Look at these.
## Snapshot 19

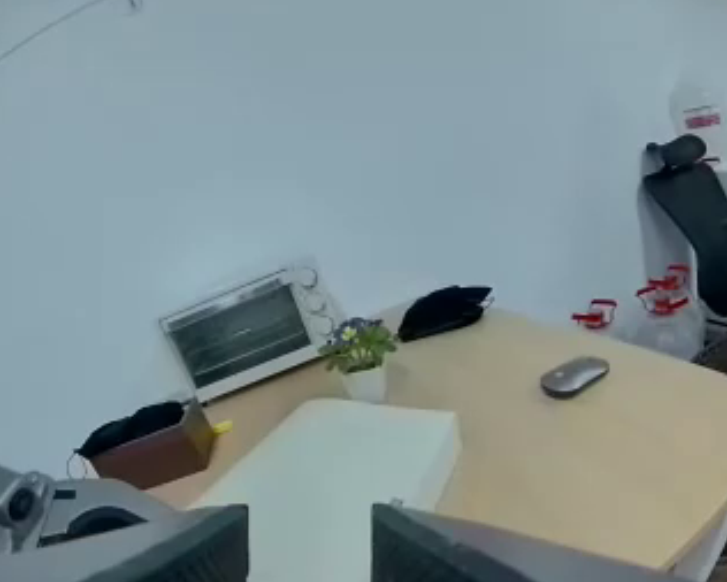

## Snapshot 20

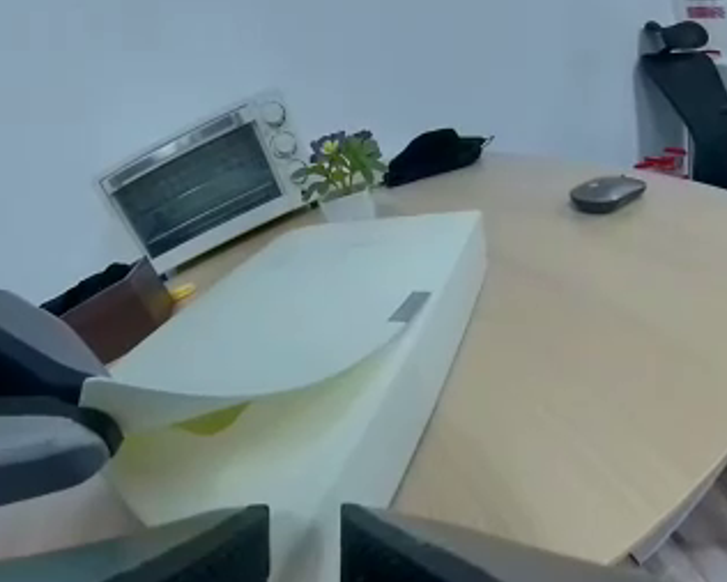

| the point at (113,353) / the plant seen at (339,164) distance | 407 millimeters |
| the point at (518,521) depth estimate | 130 millimeters |
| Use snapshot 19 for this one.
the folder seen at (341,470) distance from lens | 332 millimeters |
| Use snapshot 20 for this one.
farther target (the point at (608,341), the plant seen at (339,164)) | the plant seen at (339,164) |
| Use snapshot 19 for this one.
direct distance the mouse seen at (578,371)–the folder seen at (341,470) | 341 millimeters |
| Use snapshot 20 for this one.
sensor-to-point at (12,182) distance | 651 millimeters |
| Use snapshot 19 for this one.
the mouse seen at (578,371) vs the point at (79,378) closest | the mouse seen at (578,371) |
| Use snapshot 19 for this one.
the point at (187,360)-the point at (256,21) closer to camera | the point at (187,360) |
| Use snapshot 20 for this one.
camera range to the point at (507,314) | 261 millimeters |
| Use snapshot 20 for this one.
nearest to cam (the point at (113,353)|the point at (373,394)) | the point at (373,394) |
